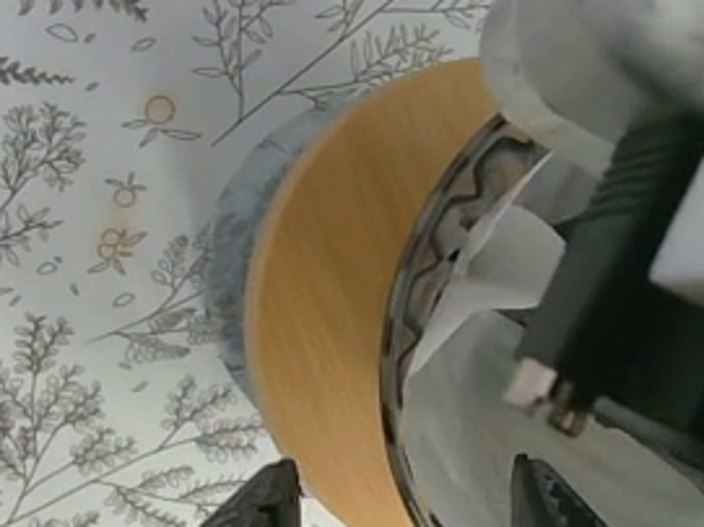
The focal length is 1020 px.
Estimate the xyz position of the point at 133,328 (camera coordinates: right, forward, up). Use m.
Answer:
(-0.066, 0.312, -0.020)

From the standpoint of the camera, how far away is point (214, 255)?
1.045 ft

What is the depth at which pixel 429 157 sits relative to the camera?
0.222 m

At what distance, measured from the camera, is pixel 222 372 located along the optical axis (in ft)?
1.059

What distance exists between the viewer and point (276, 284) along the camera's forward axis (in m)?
0.215

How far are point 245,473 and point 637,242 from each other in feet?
0.897

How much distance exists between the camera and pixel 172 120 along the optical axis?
1.020 feet

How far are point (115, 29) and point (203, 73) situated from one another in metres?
0.028

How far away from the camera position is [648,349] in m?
0.069

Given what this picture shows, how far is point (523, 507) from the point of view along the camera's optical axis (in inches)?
4.80

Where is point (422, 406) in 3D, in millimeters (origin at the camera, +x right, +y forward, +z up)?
(12, 166, -24)

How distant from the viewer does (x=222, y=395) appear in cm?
32.3

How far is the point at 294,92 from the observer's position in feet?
1.060

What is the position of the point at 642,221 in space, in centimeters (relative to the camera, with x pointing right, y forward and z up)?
(2.0, 7.0, 0.3)

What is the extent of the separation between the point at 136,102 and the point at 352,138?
110 millimetres

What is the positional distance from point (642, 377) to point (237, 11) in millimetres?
265

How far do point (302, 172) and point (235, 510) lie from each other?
0.108 metres
